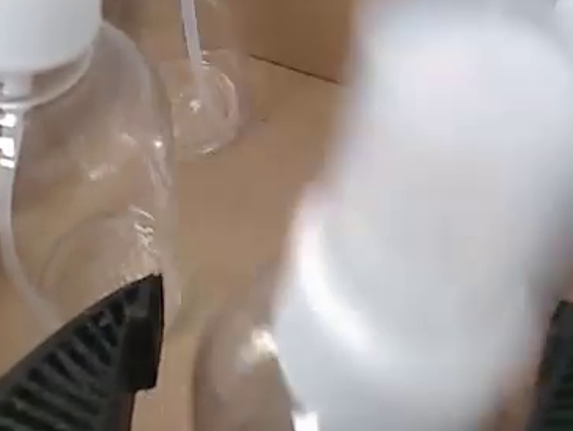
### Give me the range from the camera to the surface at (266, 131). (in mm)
221 mm

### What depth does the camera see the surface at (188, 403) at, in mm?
181 mm

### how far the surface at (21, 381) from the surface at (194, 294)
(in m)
0.092 m

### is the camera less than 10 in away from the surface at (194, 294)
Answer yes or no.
Yes

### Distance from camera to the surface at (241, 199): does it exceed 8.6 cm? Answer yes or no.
Yes

